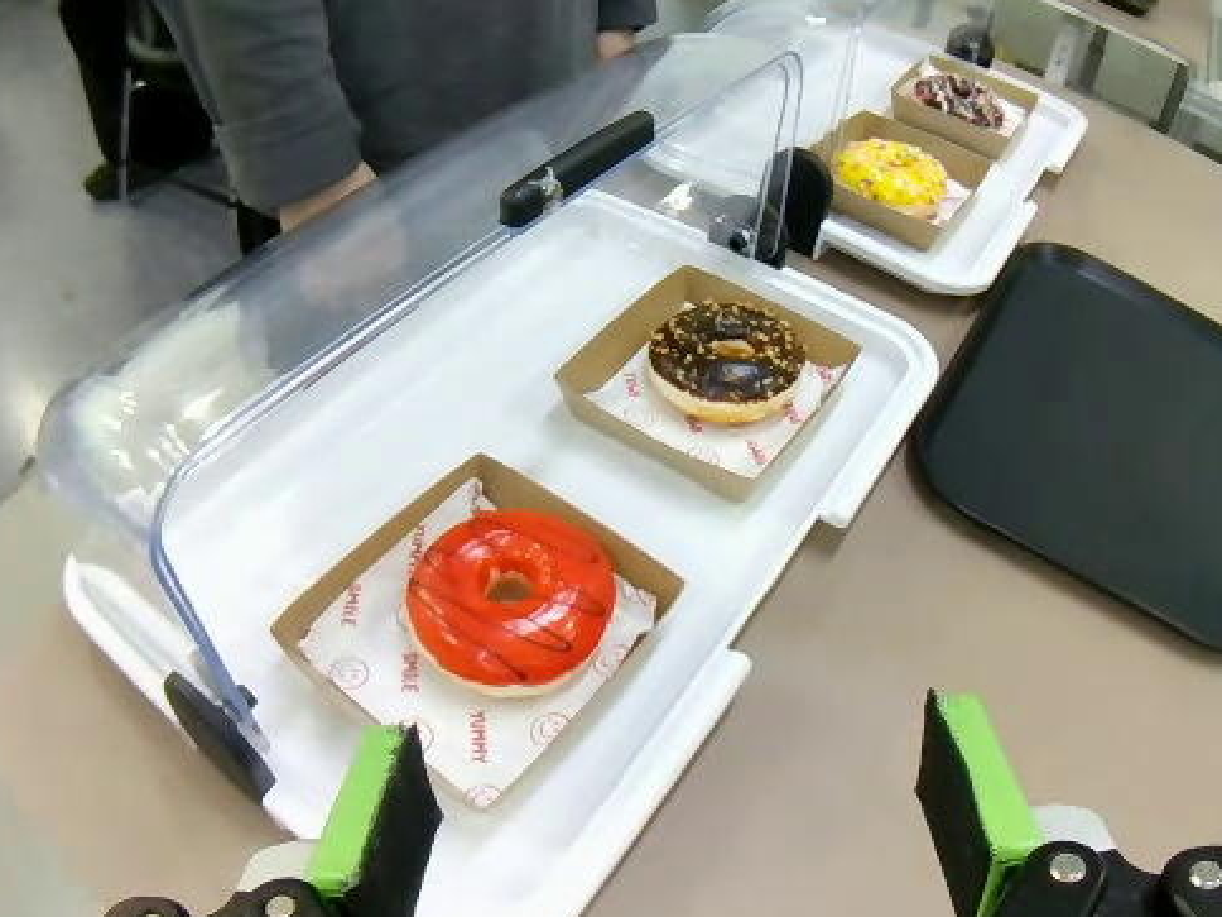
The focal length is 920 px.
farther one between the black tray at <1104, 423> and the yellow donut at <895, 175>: yellow donut
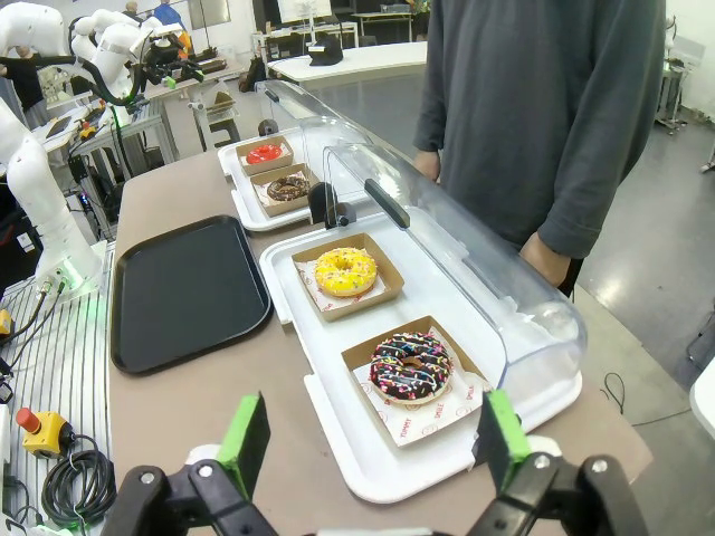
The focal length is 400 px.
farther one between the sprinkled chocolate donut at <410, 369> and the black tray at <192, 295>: black tray
